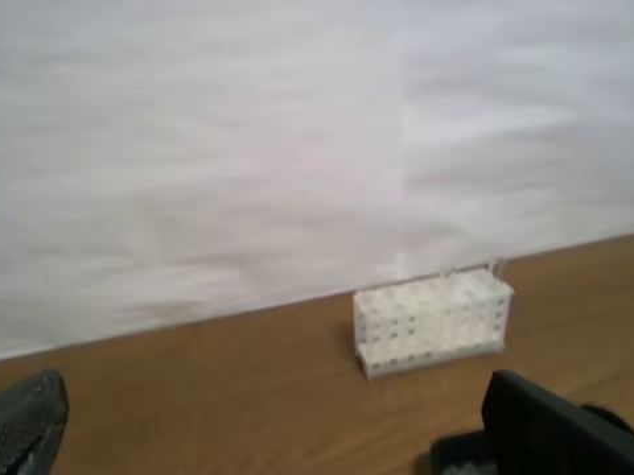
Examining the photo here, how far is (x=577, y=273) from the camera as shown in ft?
2.320

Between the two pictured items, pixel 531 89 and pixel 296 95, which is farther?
pixel 531 89

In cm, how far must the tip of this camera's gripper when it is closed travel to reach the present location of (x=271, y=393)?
44.6

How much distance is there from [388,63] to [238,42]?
197mm

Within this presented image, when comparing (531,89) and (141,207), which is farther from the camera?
(531,89)

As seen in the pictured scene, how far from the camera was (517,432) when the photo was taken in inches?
3.36

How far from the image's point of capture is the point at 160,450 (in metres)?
0.446

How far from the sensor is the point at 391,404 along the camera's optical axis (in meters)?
0.491

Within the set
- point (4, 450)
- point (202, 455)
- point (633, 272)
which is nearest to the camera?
point (4, 450)

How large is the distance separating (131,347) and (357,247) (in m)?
0.371

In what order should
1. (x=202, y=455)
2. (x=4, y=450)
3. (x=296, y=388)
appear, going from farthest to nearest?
(x=296, y=388) → (x=202, y=455) → (x=4, y=450)

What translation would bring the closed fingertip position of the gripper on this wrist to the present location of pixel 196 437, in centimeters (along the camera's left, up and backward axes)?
(12.4, -18.6, -36.5)

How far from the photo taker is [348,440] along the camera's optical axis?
0.451 meters

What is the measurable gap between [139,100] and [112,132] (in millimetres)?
52

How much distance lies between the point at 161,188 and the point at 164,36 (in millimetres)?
187

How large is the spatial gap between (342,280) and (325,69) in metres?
0.318

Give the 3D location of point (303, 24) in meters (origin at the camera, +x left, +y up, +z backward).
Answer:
(0.018, 0.260, -0.522)

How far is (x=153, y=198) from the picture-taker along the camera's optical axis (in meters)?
0.559

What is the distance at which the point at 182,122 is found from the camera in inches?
20.81

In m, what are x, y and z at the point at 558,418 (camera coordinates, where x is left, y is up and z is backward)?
(-0.041, -0.031, -0.077)

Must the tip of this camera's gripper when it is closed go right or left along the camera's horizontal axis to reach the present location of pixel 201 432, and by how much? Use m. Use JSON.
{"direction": "left", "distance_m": 0.120}

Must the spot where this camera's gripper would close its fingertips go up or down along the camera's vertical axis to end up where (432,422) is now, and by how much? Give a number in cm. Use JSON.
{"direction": "down", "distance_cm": 16.1}

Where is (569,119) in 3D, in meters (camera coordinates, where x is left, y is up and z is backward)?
(-0.373, 0.176, -0.674)

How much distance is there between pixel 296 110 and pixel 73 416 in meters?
0.477

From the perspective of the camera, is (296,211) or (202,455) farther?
(296,211)

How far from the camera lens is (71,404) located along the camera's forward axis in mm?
509

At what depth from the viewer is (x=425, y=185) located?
2.171 feet
